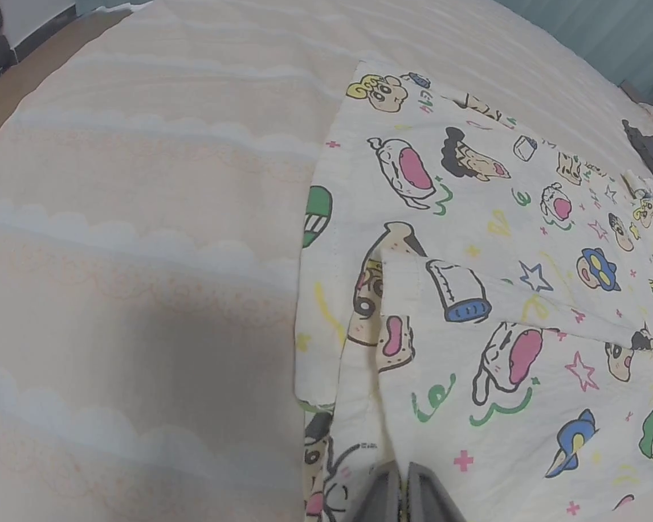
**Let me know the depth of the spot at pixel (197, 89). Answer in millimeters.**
190

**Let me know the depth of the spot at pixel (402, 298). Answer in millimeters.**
107

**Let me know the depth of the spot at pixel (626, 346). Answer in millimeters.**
114

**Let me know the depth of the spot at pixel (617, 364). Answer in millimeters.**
108

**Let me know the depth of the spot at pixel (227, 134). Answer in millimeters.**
169

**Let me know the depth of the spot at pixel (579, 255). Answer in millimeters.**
173

